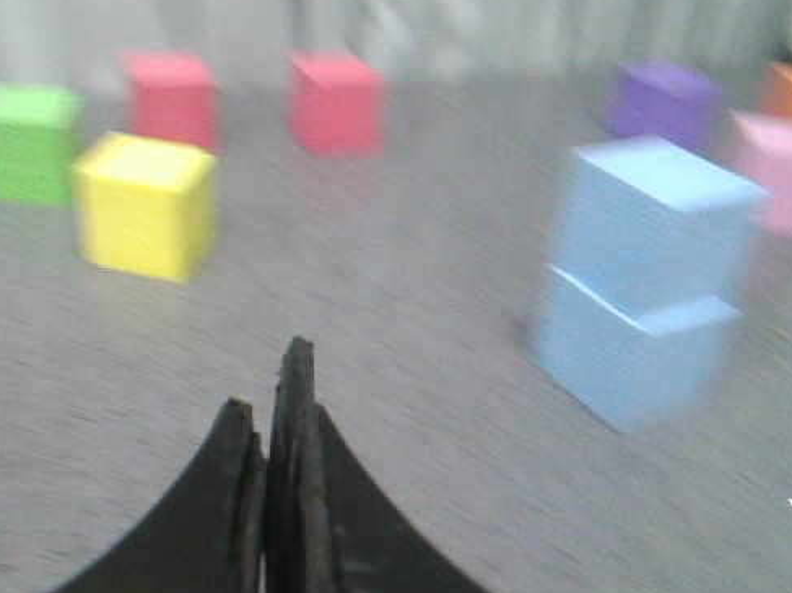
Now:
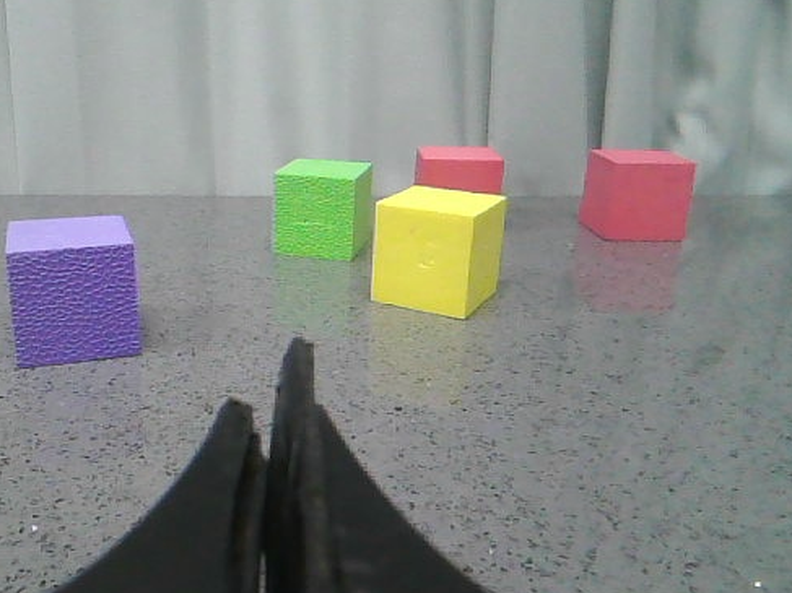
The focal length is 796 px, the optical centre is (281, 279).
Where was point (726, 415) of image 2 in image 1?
[390, 374]
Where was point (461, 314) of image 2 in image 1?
[181, 279]
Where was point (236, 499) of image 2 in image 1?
on the gripper
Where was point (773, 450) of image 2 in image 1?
[422, 410]
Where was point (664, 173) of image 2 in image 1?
[358, 92]
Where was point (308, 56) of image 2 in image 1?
out of view
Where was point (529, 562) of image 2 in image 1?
hidden
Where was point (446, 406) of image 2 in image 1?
[163, 403]
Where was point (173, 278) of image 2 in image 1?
out of view
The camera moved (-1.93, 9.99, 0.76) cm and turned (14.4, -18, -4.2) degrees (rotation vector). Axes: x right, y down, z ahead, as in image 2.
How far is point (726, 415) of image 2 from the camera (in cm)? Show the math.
Same point in image 1: (390, 374)
Lens distortion: small
Without the rotation = (390, 374) rotated by (-14.4, 18, 4.2) degrees = (668, 631)
Disparity in y = 631 − 415 = 216 px
Pixels from centre = 631 − 279 = 352 px
Depth = (focal length × move down − pixels from centre × move ahead) / disparity = (796 × 9.99 − 352 × 0.76) / 216 = (7952.04 − 267.52) / 216 = 7684.52 / 216 = 35.6 cm
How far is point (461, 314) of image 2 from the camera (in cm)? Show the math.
Same point in image 1: (181, 279)
Lens distortion: small
Without the rotation = (181, 279) rotated by (-14.4, 18, 4.2) degrees = (428, 488)
Disparity in y = 488 − 314 = 174 px
Pixels from centre = 488 − 279 = 209 px
Depth = (focal length × move down − pixels from centre × move ahead) / disparity = (796 × 9.99 − 209 × 0.76) / 174 = (7952.04 − 158.84) / 174 = 7793.2 / 174 = 44.8 cm
